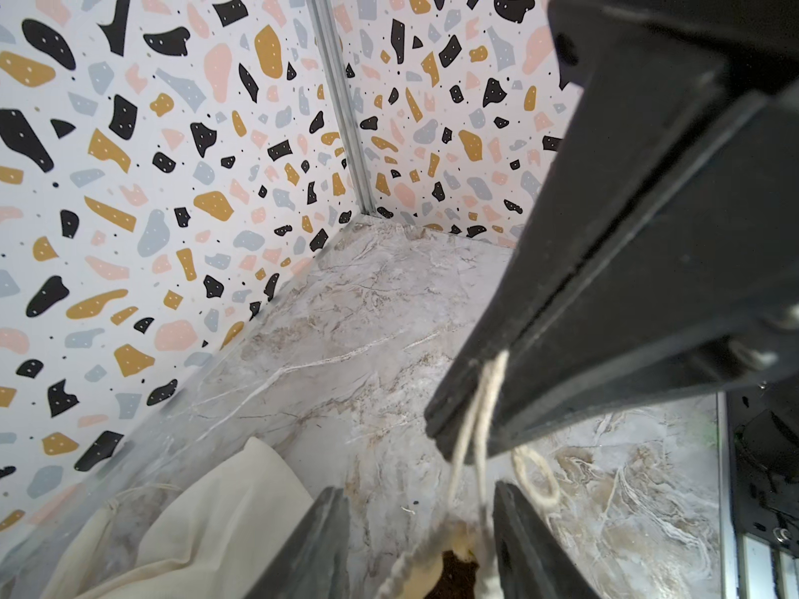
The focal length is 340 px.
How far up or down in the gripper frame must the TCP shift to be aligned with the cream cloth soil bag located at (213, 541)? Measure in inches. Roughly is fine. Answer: down by 9 in
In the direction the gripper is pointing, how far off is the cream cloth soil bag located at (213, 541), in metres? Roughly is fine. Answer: around 0.13 m
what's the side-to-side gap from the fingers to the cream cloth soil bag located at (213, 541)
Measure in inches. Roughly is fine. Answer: left by 8 in
